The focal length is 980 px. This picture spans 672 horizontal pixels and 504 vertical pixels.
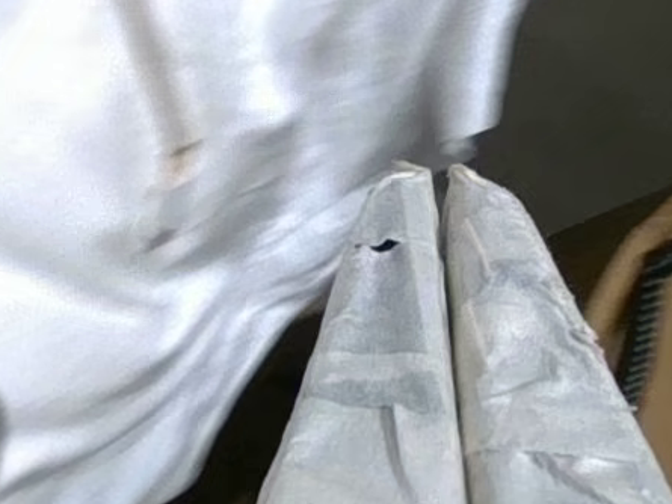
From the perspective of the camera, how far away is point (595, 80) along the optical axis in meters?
0.763

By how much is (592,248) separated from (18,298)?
288 millimetres

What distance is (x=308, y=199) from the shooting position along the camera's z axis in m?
0.405

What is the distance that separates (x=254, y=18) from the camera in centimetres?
32.3

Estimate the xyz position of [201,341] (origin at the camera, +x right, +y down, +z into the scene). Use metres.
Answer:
(-0.053, 0.036, 0.397)

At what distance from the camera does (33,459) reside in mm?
323

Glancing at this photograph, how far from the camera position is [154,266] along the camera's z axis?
1.121 ft

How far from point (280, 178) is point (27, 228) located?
0.102 m

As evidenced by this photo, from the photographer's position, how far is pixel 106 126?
0.312 meters

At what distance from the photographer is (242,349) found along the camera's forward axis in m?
0.431

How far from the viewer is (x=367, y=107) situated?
375 mm

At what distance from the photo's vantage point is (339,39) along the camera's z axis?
34.8cm

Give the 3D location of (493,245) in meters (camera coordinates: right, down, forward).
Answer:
(0.018, -0.001, 0.111)

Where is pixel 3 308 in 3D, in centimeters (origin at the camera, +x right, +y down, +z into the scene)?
(-10.3, 1.8, 30.9)
